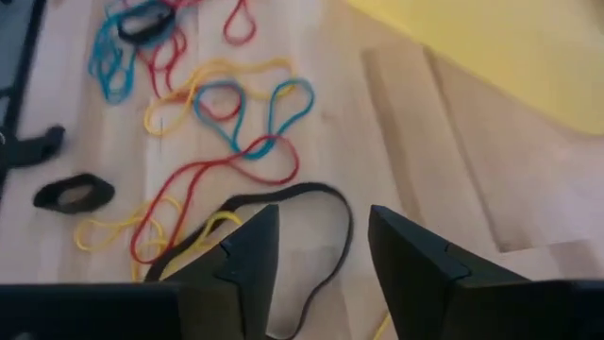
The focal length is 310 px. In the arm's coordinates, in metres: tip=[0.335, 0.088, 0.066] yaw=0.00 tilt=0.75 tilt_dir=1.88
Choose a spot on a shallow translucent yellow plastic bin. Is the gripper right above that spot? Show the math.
Shallow translucent yellow plastic bin: pixel (527, 42)
Spot straight below the gripper: (356, 245)
Offset right in the picture ≈ 0.118 m
Offset up in the picture ≈ 0.127 m
Picture right, in the arm's axes = (cos(yaw), sin(yaw)) = (cos(0.00), sin(0.00)) = (1.000, 0.000)
Picture up, in the arm's axes = (-sin(yaw), cos(yaw)) = (0.000, 1.000)
Move = offset right * picture right + offset up * picture up = 0.118 * (1.000, 0.000) + 0.127 * (0.000, 1.000) = (0.118, 0.127) m
Goal = tip + move = (0.335, 0.088) + (0.118, 0.127) = (0.453, 0.215) m
Length of the move = sqrt(0.118^2 + 0.127^2) = 0.173 m
Lined up (within 0.02 m)? 0.173 >= 0.02, so no
